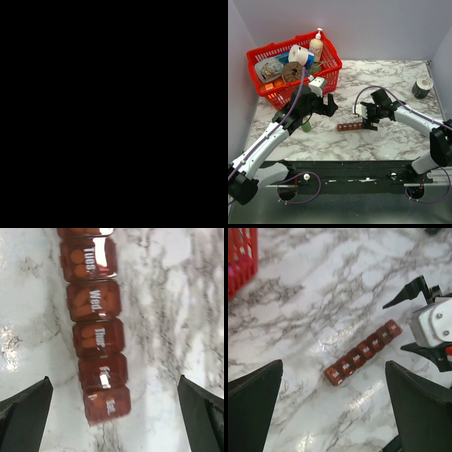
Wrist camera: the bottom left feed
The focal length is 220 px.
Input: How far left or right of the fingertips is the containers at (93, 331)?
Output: 16 mm to the left
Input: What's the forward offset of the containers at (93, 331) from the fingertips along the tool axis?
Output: ~42 mm
